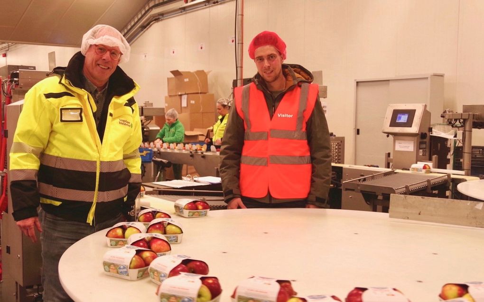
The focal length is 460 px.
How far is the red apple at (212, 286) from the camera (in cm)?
100.0
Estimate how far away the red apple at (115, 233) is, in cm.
145.5
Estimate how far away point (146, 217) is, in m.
1.686
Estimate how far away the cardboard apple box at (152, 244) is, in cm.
137.5
